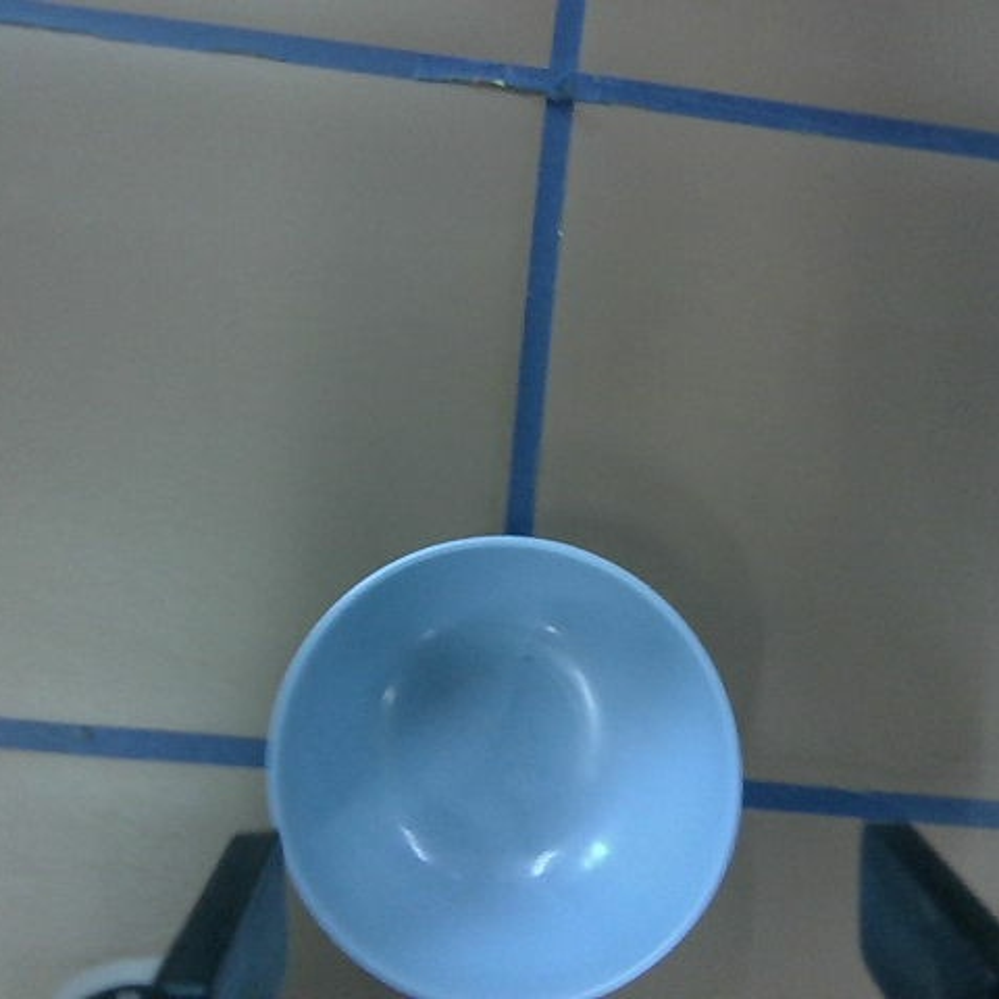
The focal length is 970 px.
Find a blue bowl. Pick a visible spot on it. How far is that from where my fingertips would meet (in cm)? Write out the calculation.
Where the fingertips would meet: pixel (565, 849), depth ≈ 16.0 cm
Blue bowl: pixel (506, 744), depth ≈ 32.3 cm
Forward = object depth − fingertip depth = 32.3 − 16.0 = 16.3 cm
Right of the fingertips ≈ -0.7 cm
Down from the fingertips ≈ 2.3 cm
Straight-line distance = √(forward² + right² + down²) = √(16.3² + (-0.7)² + 2.3²) = 16.5 cm
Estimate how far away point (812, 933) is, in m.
0.337
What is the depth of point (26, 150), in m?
0.322
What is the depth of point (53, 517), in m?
0.321
